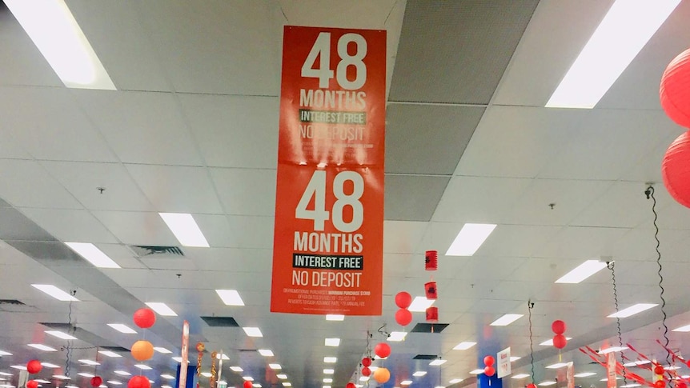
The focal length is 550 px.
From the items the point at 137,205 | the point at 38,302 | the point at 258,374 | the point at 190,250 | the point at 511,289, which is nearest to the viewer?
the point at 137,205

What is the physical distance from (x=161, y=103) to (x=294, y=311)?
198 cm

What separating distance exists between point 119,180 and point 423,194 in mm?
2818

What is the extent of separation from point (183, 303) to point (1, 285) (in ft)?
9.15

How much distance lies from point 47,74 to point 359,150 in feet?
7.31

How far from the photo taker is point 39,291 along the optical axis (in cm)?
895

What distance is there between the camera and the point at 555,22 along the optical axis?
3.02m

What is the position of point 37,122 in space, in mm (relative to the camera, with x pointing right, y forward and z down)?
(-2305, 4086, -534)

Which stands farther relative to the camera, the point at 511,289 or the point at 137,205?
the point at 511,289

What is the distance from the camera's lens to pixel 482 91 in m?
3.59

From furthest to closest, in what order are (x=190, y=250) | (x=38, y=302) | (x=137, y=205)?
1. (x=38, y=302)
2. (x=190, y=250)
3. (x=137, y=205)

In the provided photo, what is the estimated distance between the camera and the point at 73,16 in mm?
3070

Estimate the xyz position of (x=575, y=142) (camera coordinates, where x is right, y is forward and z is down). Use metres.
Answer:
(1.78, 4.21, -0.40)

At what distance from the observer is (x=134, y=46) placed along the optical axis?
3291mm

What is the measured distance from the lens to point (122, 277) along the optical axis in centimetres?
806

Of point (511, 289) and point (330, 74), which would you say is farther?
point (511, 289)

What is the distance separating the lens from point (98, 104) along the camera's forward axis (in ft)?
12.7

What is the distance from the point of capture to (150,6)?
9.82ft

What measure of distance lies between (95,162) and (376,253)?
10.0 feet

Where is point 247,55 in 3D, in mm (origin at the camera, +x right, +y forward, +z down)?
(-592, 3318, -842)

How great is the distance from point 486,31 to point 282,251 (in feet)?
5.48

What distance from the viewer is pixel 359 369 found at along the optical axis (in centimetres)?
1741

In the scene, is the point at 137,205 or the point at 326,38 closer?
the point at 326,38
